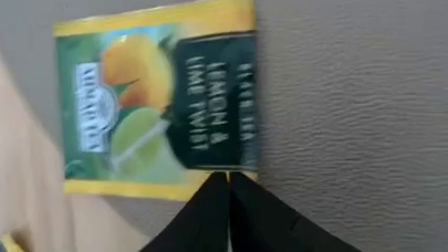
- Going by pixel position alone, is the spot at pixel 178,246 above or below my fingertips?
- below
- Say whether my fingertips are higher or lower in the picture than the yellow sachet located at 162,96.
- lower
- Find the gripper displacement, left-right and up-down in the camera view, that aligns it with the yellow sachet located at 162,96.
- left: 2.1 centimeters, up: 2.6 centimeters
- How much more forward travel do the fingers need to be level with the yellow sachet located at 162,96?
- 1.1 centimeters
